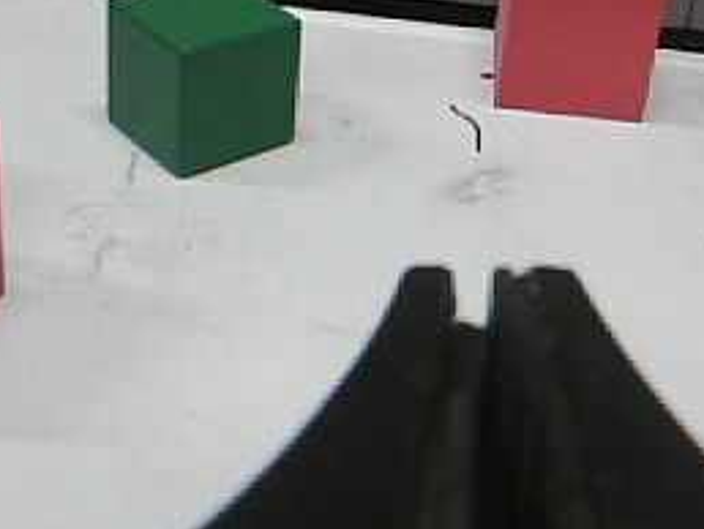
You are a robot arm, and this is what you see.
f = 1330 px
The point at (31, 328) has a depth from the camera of 0.399 metres.
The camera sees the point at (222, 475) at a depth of 0.358 metres.
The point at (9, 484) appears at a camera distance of 0.352 metres.
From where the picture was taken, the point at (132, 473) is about 0.357 metres away.
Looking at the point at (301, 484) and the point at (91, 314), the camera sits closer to the point at (301, 484).
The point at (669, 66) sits 0.559 metres from the camera.
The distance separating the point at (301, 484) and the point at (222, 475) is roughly 0.278 metres.
